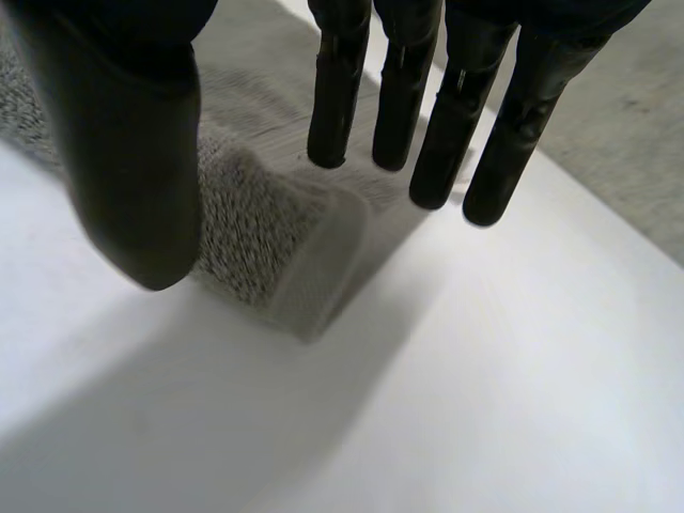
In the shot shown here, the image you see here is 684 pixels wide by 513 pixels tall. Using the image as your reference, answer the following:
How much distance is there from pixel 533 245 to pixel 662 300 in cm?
16.5

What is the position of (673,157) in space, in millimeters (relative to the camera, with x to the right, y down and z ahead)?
(410, -116, 509)

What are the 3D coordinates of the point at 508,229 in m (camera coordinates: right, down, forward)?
(0.168, -0.023, 0.416)

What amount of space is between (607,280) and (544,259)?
81 mm

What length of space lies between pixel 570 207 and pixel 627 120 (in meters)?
0.136

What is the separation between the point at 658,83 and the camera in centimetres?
49.0

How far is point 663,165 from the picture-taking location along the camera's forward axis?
0.517 m

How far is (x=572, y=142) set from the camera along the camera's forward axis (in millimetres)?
559

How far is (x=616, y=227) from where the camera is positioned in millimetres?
531

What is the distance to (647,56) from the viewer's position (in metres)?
0.486

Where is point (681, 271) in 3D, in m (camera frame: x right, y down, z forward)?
(0.437, 0.024, 0.530)

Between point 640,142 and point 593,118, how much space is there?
0.063m

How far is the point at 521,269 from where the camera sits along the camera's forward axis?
38.0 cm

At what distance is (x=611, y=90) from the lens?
1.691 ft

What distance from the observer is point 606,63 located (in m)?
0.508

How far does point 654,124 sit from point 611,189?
0.090 meters

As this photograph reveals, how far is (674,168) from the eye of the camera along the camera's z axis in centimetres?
51.2

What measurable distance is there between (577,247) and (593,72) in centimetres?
23.5
